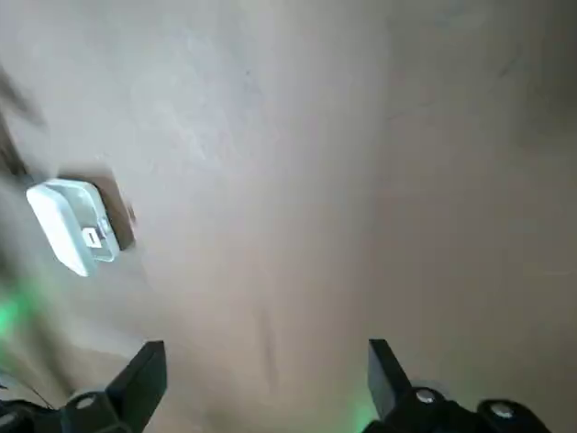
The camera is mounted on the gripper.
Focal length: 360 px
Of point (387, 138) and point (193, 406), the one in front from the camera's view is point (387, 138).
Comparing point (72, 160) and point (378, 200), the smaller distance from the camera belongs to point (378, 200).
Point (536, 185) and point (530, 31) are 4 inches apart.
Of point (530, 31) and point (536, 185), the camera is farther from point (536, 185).
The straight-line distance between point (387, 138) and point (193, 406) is 24 inches.
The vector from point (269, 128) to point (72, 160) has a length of 10 inches.
